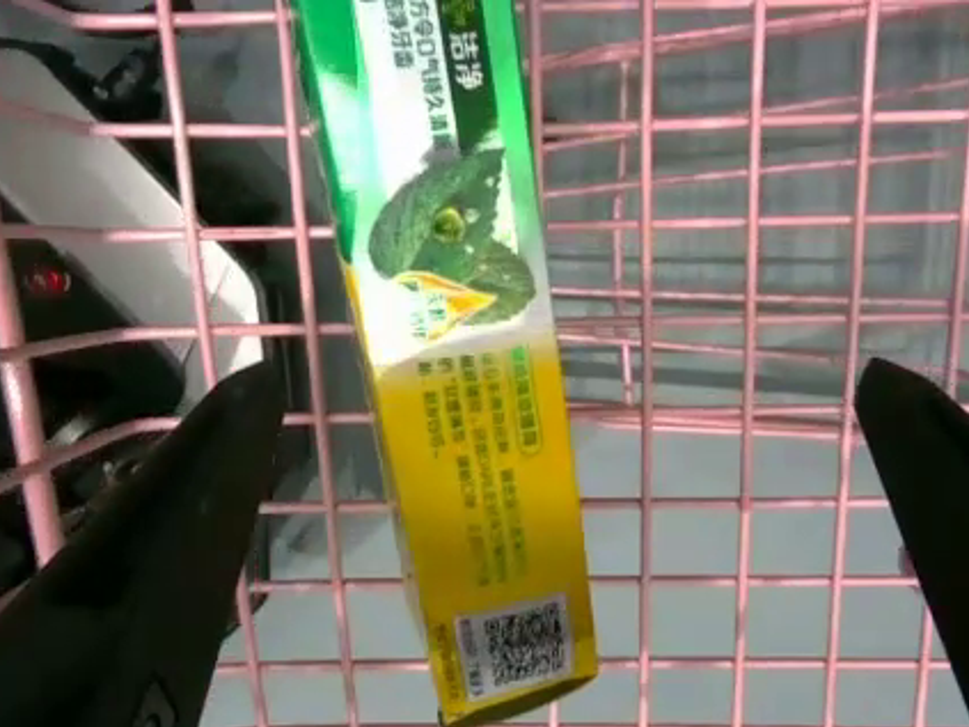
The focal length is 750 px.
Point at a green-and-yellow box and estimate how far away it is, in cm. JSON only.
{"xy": [454, 391], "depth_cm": 15.4}
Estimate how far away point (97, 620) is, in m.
0.081
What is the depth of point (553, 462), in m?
0.163
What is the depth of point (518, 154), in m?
0.146
